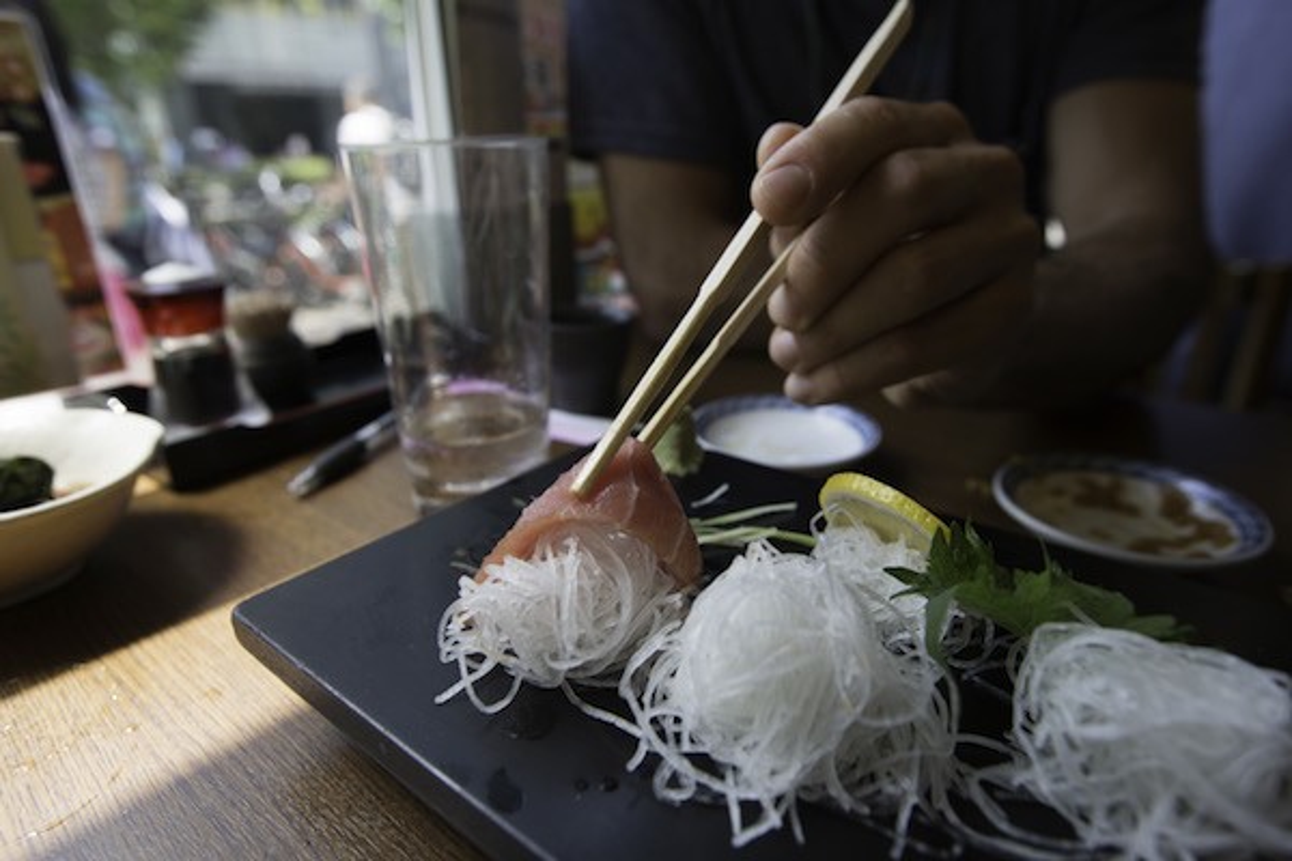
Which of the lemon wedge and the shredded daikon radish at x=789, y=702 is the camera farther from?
The lemon wedge
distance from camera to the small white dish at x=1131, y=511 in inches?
Around 13.6 in
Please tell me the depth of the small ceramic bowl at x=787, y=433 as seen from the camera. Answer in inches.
Around 15.7 in
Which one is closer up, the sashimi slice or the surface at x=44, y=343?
The sashimi slice
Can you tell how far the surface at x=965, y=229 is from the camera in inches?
Around 13.0 in
